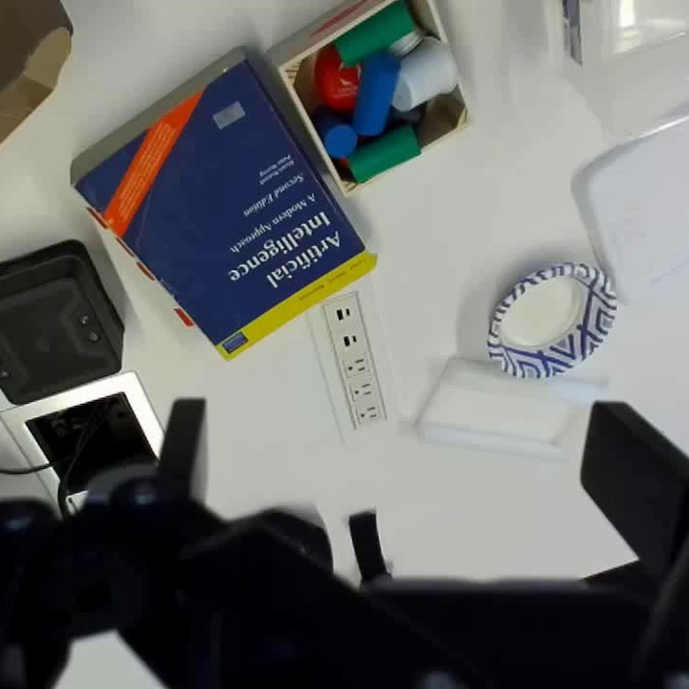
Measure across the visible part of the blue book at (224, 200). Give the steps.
Physical span: about 24.5 cm
Edges: (157, 101), (300, 313)
Apparent span = sqrt((300 - 157)^2 + (313 - 101)^2) = 256 px
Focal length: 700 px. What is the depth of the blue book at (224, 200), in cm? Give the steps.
Depth = focal length * physical span / apparent span = 700 * 24.5 / 256 = 67.0 cm
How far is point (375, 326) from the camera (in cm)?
79.4
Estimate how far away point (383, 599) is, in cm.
9.1
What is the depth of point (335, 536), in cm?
98.8
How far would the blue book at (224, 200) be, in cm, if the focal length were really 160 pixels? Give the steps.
Depth = focal length * physical span / apparent span = 160 * 24.5 / 256 = 15.3 cm
